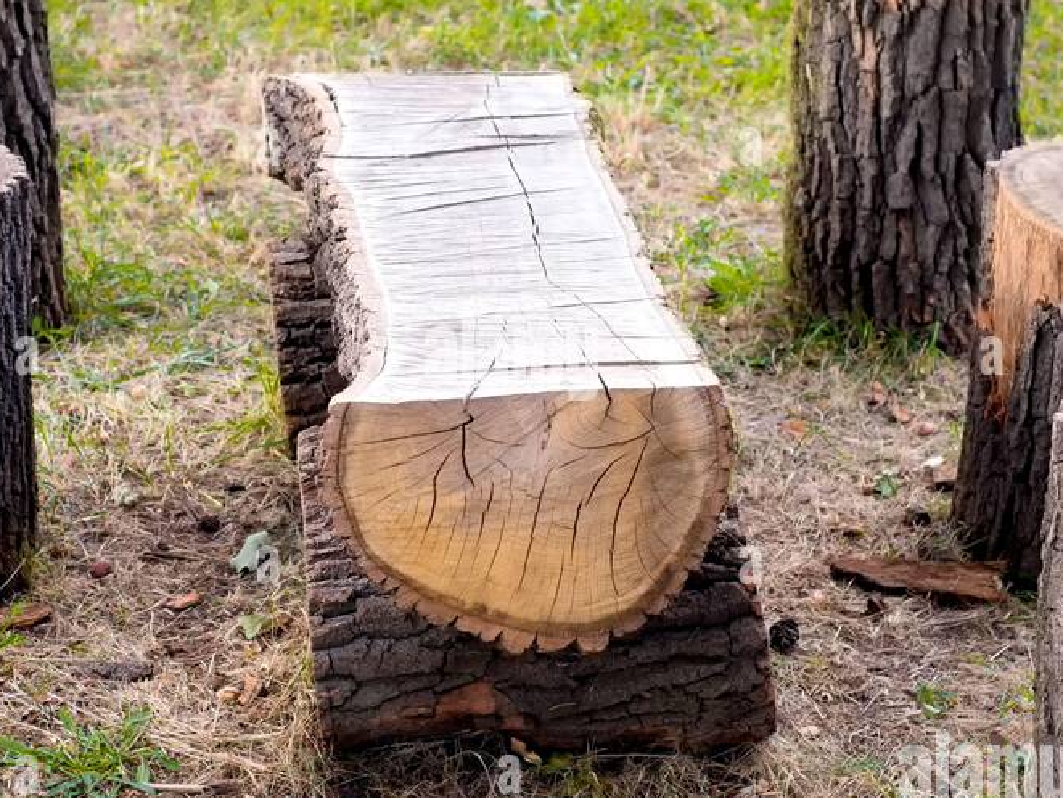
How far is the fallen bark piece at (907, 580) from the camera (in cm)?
497.7
